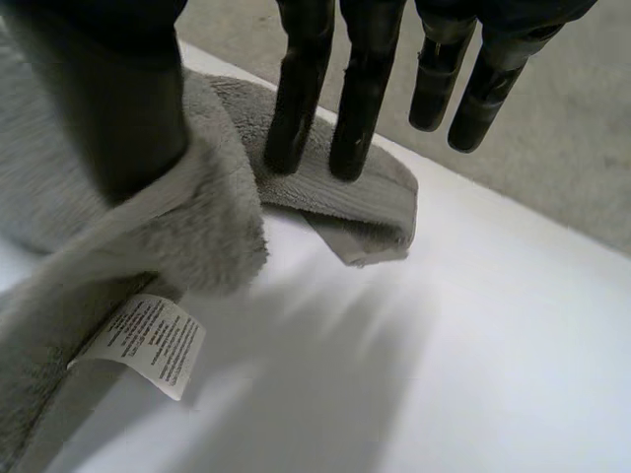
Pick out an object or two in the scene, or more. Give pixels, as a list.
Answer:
- white care label (146, 340)
- towel (208, 227)

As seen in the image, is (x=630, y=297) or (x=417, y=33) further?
(x=417, y=33)

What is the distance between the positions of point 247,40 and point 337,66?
0.20 metres

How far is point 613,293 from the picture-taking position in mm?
439

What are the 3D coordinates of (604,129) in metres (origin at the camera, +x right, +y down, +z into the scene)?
(0.404, -0.143, 0.530)

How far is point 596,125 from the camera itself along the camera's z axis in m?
0.53

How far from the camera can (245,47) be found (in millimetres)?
759

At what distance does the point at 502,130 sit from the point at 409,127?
144 mm

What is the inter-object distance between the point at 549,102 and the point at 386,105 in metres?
0.24

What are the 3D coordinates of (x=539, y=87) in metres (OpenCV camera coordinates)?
(0.326, -0.209, 0.550)

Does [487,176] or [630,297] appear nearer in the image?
[630,297]

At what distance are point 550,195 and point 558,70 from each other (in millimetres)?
178

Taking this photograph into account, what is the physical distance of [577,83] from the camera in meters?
0.53

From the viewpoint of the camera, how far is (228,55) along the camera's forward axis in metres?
0.78

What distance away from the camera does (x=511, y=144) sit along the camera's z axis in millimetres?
591

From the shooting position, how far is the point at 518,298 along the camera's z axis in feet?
1.23

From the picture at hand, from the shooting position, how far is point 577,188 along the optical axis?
0.57 m
